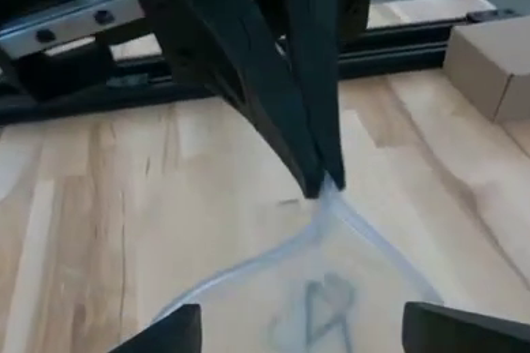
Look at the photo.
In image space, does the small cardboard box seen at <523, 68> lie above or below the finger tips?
above
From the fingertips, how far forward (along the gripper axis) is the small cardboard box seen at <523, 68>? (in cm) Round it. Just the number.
34
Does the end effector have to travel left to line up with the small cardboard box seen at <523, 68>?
no
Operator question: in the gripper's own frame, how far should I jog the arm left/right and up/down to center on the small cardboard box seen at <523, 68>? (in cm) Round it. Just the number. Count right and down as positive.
23, -6
